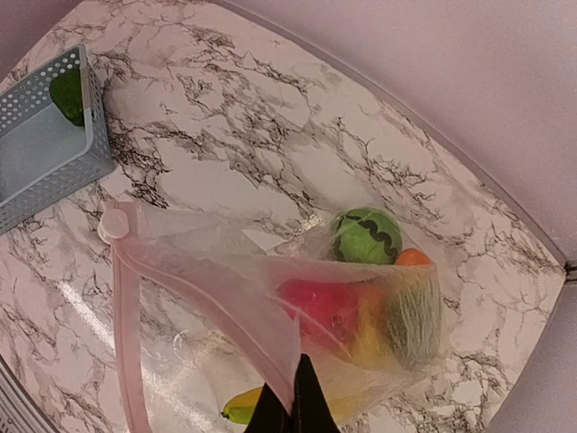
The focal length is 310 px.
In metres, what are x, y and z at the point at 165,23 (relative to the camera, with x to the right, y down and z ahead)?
(-0.208, -0.343, 0.460)

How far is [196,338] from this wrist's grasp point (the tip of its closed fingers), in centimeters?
28.9

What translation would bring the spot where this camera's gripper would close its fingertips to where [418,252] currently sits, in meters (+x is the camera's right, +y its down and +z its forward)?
(0.159, -0.007, 0.243)

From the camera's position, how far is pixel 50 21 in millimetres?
482

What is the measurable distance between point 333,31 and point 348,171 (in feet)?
0.720

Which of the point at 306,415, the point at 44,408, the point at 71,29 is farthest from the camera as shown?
the point at 71,29

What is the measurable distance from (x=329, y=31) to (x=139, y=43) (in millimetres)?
324

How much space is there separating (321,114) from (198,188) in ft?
0.640

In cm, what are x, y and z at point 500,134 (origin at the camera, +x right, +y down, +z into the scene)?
(29.7, -10.7, 33.8)

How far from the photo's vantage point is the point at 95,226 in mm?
375

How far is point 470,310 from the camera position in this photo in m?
0.355

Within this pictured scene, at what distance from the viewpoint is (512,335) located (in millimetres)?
346

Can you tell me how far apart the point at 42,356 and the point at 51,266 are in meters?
0.139

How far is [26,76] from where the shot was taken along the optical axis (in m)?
0.342

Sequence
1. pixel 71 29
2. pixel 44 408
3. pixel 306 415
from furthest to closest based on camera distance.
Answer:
1. pixel 71 29
2. pixel 44 408
3. pixel 306 415

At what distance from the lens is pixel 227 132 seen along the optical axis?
1.336ft

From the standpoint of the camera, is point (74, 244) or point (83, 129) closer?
point (74, 244)

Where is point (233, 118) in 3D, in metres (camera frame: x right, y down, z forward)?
(-0.065, -0.131, 0.412)

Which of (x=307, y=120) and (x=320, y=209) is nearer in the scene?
(x=320, y=209)

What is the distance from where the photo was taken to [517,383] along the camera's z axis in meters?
0.328

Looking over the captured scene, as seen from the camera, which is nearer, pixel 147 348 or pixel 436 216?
pixel 147 348

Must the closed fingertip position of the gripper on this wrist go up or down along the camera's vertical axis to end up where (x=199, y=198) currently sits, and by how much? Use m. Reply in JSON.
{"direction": "up", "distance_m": 0.071}

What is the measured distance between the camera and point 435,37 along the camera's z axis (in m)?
0.301

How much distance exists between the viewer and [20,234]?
0.370 meters

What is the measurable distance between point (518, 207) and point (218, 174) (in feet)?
1.496

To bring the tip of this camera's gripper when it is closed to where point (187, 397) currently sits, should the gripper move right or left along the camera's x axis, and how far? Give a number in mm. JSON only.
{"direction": "left", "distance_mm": 117}

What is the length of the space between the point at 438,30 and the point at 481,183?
23.2cm
